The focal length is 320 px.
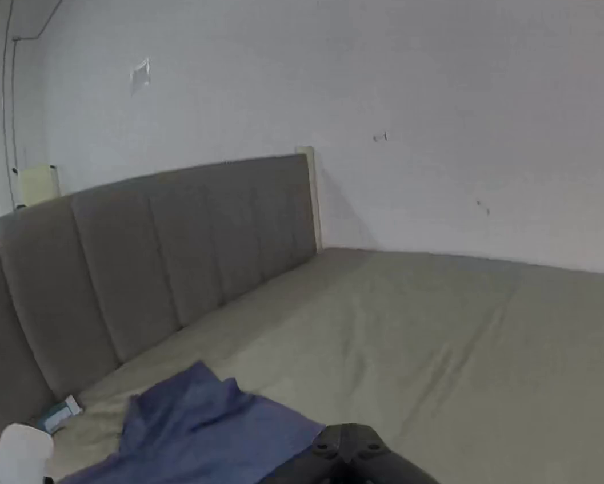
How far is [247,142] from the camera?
132.6cm

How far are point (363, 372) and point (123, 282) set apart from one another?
0.489 m

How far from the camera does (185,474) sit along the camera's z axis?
1.005 feet

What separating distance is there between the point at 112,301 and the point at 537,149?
3.657 feet

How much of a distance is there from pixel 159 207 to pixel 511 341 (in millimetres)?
742

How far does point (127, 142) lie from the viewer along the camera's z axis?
186.7cm

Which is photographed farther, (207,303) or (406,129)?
(406,129)

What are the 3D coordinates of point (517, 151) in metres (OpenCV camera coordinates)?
(0.603, -0.285, 0.780)

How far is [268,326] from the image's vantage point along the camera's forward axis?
0.660 m

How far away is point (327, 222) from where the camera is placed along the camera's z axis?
1210 millimetres

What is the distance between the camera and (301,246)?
109.2cm

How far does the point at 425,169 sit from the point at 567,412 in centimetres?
81.1

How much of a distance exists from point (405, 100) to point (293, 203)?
48.5cm

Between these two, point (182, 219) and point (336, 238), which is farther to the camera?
point (336, 238)

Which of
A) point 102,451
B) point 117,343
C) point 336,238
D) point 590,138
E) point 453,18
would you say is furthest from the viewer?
point 336,238

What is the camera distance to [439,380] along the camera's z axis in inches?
16.18

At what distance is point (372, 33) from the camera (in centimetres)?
92.8

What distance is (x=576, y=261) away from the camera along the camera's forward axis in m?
0.731

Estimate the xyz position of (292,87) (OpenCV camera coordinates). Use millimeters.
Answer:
(-47, -577, 1144)

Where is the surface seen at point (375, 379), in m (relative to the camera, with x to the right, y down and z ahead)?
(0.107, 0.203, 0.442)

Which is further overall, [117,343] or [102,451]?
[117,343]

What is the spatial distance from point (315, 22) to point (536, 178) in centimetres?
90.9

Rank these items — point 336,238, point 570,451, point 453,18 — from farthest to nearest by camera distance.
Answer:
1. point 336,238
2. point 453,18
3. point 570,451
